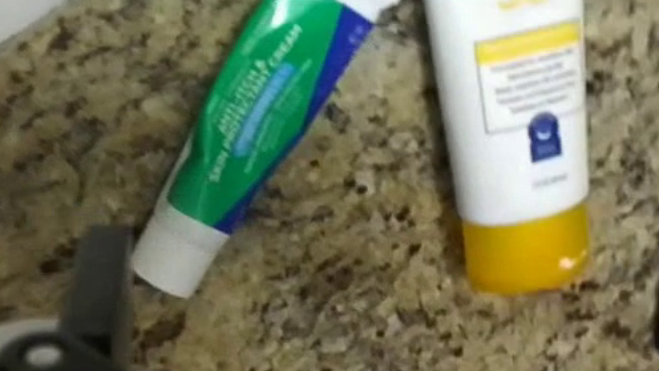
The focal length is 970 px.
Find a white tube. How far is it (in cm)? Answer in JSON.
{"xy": [504, 27], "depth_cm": 29.3}
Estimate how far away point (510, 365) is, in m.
0.367
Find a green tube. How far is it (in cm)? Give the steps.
Location: (265, 116)
Endpoints: (209, 93), (294, 147)
Size in pixels = √((294 - 209)² + (147 - 93)²) = 101 px
Actual size ≈ 3.2 cm
Distance from the camera = focal length · actual size / size in pixels = 970 · 3.2 / 101 = 30.7 cm
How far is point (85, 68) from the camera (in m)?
0.291
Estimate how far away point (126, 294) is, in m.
0.138
